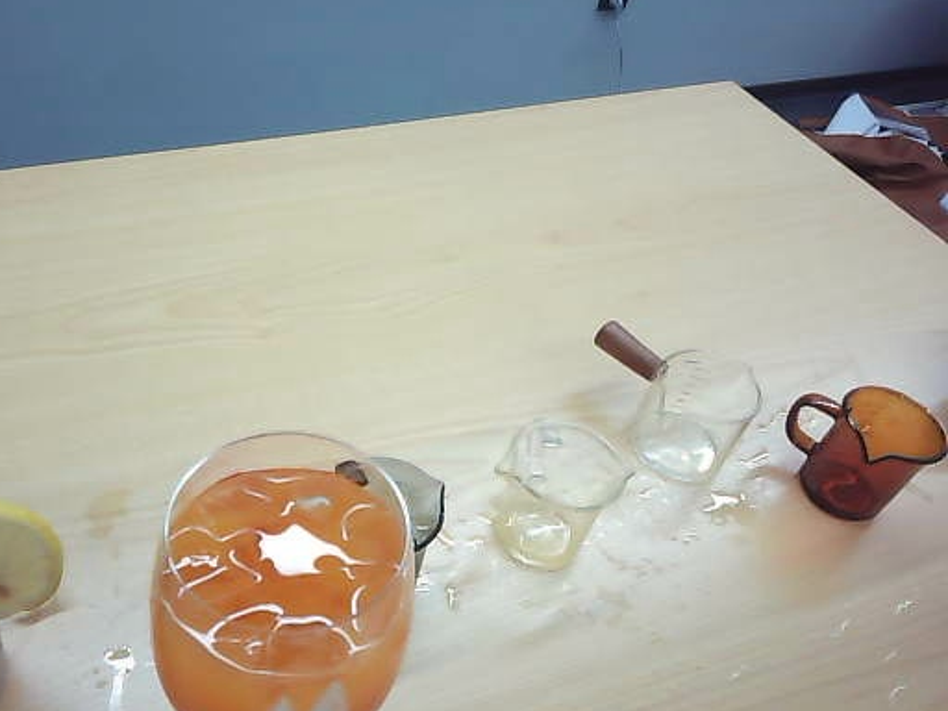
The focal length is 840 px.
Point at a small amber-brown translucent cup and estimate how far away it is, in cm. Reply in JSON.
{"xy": [865, 452], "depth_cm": 47.3}
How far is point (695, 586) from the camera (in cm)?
46.2
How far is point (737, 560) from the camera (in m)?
0.477
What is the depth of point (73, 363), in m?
0.521
